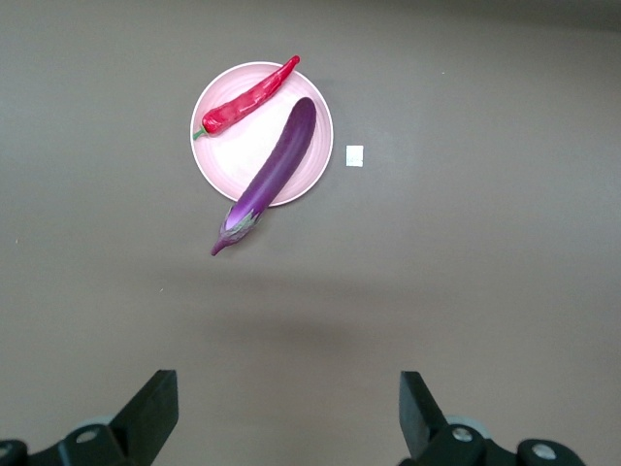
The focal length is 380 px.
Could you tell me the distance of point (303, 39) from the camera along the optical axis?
537mm

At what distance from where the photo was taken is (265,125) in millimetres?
541

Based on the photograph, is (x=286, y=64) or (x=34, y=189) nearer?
(x=286, y=64)

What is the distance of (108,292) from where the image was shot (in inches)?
22.13

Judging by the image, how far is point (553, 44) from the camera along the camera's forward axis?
0.54 m

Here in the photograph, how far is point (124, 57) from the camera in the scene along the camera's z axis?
1.751ft

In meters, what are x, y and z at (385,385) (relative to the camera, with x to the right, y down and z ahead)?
(0.111, 0.230, 0.579)

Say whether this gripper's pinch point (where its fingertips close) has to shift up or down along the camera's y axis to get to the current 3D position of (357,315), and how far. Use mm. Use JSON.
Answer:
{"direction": "down", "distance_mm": 55}

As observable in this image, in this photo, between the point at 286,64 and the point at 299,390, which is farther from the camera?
the point at 299,390

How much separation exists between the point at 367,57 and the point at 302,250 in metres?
0.29

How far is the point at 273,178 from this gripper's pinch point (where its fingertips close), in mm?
362

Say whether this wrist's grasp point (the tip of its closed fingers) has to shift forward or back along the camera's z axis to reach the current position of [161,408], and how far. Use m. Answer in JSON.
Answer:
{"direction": "back", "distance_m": 0.030}

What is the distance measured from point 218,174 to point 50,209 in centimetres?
25.7

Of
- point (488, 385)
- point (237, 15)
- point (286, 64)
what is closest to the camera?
point (286, 64)

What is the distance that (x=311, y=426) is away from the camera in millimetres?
584

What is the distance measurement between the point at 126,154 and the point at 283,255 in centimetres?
27.3

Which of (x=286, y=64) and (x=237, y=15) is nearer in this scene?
(x=286, y=64)

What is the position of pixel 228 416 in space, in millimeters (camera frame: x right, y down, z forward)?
(-132, 279, 581)

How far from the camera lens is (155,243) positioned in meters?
0.56

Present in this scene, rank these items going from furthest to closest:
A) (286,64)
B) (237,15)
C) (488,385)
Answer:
(488,385) > (237,15) > (286,64)

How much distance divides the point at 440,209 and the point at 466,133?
117 millimetres

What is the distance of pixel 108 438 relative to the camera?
103mm

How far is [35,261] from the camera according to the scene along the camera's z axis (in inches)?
21.92

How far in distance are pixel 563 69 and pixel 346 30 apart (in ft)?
1.05

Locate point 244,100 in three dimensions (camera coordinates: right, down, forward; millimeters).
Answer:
(-96, -189, 519)

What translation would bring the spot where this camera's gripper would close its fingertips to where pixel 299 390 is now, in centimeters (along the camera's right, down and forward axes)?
(-1.2, 17.4, 41.4)

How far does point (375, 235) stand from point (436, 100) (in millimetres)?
215
